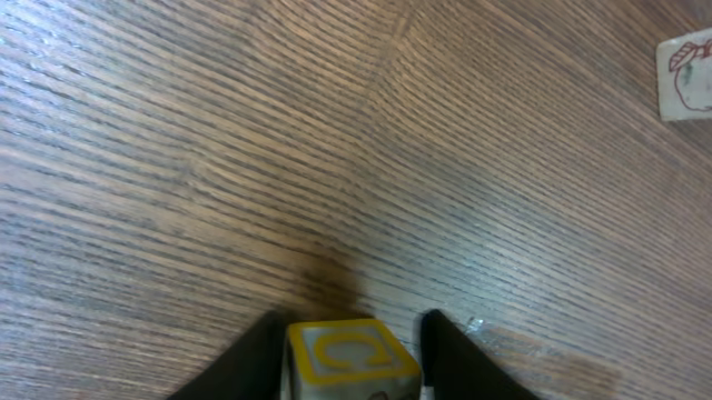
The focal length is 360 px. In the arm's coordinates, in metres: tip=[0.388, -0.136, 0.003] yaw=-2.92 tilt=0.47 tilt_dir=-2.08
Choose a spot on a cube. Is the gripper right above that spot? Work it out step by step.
Cube: pixel (347, 362)
Going straight down, the gripper lands at: (353, 328)
Error right in the image: about -0.005 m
Error up in the image: about -0.003 m
Image right, in the arm's axes = (cos(yaw), sin(yaw)) = (cos(-2.92), sin(-2.92)) = (-0.976, -0.220)
Image up, in the arm's axes = (-sin(yaw), cos(yaw)) = (0.220, -0.976)
Move = error right * image right + error up * image up = -0.005 * (-0.976, -0.220) + (-0.003) * (0.220, -0.976) = (0.004, 0.004) m
Goal = tip + move = (0.388, -0.136) + (0.004, 0.004) = (0.392, -0.132) m
Length of the move = sqrt(0.004^2 + 0.004^2) = 0.006 m
Lined up (within 0.02 m)? 0.006 < 0.02, so yes
